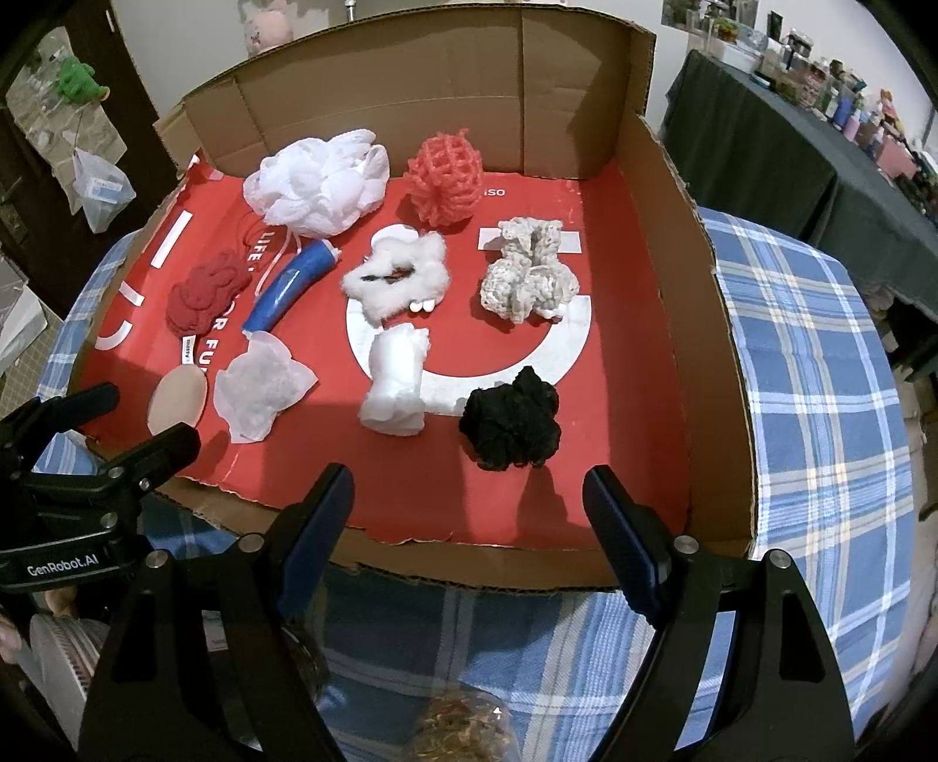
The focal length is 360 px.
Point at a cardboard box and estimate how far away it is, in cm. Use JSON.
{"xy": [549, 85], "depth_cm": 17.6}
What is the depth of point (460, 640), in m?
0.121
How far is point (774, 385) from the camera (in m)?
0.158
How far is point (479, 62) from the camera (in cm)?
16.7
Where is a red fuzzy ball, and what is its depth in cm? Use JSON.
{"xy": [444, 173], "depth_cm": 17.9}
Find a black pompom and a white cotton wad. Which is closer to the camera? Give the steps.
Black pompom: pixel (509, 424), depth ~ 13.2 cm
White cotton wad: pixel (392, 408), depth ~ 15.3 cm
Depths: 13.2 < 15.3
Closer: black pompom
